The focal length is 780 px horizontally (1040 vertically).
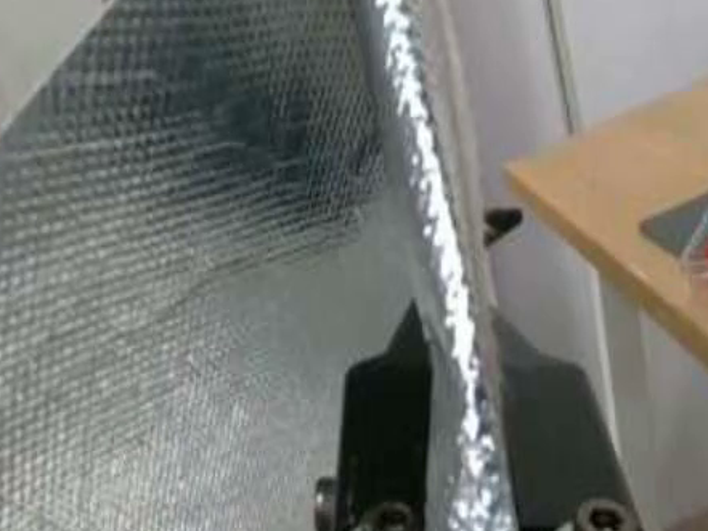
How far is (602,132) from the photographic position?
3.015ft

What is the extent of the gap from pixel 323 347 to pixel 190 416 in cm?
3.3

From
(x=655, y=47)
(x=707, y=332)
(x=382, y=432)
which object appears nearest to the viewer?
(x=382, y=432)

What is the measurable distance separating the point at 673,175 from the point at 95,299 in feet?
2.191

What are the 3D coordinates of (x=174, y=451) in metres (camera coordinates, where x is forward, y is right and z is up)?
(0.177, -0.041, -0.032)

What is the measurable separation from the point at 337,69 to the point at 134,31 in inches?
1.63

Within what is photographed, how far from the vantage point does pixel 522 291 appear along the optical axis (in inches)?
60.11

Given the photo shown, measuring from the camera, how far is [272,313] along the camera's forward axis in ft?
0.590

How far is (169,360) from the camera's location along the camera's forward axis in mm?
177

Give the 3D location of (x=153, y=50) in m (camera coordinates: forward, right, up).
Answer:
(0.159, -0.040, 0.032)

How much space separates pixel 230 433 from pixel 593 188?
657 mm

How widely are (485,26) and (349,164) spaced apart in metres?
1.261

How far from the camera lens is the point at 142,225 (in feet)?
0.552

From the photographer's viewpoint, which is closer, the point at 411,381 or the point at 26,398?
the point at 411,381

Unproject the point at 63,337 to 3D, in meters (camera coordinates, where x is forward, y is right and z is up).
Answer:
(0.166, -0.061, -0.012)

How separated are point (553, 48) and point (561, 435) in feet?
4.172

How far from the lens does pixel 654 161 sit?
781mm

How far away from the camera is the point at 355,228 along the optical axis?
0.176 metres

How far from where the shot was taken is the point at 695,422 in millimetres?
1473

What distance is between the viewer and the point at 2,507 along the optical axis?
0.535ft

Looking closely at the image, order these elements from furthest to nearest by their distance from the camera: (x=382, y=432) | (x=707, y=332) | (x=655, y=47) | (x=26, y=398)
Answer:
(x=655, y=47) → (x=707, y=332) → (x=26, y=398) → (x=382, y=432)

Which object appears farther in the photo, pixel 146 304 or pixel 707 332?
pixel 707 332
